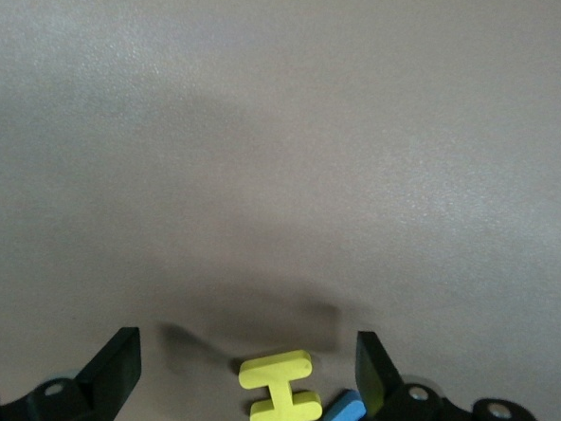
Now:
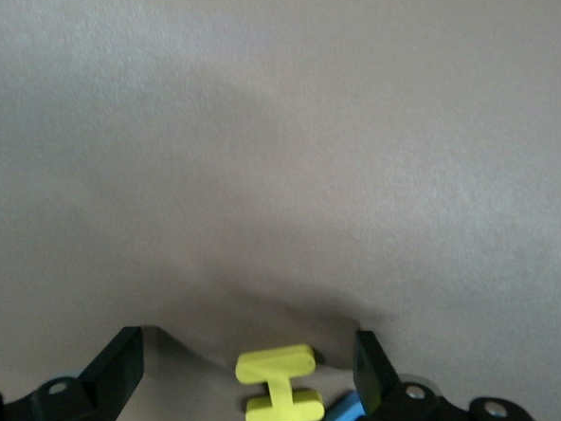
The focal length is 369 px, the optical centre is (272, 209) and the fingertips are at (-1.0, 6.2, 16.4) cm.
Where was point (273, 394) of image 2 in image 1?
[274, 397]
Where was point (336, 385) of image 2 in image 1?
[333, 384]
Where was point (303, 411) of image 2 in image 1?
[303, 411]
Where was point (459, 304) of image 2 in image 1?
[442, 305]
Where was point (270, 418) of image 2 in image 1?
[272, 419]
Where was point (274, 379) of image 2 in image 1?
[274, 383]
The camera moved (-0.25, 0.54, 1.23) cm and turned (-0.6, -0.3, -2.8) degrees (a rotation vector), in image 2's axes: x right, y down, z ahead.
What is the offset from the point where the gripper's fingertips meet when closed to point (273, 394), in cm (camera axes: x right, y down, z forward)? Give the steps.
Same point in image 1: (274, 397)
Lens distortion: small
With the camera's turn undone = (274, 397) rotated by (0.6, 0.3, 2.8) degrees = (267, 392)
Disparity in x = 267 - 273 = -6 px, too small to triangulate
Estimated depth ~ 14.4 cm
Right of the camera = (x - centre x) * depth / focal length = (273 - 272) * 14.4 / 369 = 0.0 cm
Down from the camera = (y - centre y) * depth / focal length = (394 - 209) * 14.4 / 369 = 7.2 cm
Offset = (right, down, depth) - fingertips = (0.0, 7.2, 14.4) - (-1.0, 6.2, 16.4) = (1.0, 1.0, -2.0) cm
Would closing now pinch that exact spot? yes
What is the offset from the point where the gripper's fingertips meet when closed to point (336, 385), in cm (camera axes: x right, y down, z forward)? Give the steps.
Same point in image 1: (333, 384)
Lens distortion: small
With the camera's turn undone = (333, 384) rotated by (0.6, 0.3, 2.8) degrees = (326, 382)
Disparity in x = 326 - 336 = -10 px
Pixels from centre = 326 - 272 = 54 px
Depth = (focal length * move right - pixels from centre * move ahead) / disparity = (369 * (-0.25) - 54 * 1.23) / (-10) = (-92.25 - 66.42) / (-10) = -158.67 / (-10) = 15.9 cm
Right of the camera = (x - centre x) * depth / focal length = (336 - 272) * 15.9 / 369 = 2.8 cm
Down from the camera = (y - centre y) * depth / focal length = (385 - 209) * 15.9 / 369 = 7.6 cm
Offset = (right, down, depth) - fingertips = (2.8, 7.6, 15.9) - (-1.0, 6.2, 16.4) = (3.8, 1.4, -0.5) cm
Would closing now pinch that exact spot? maybe
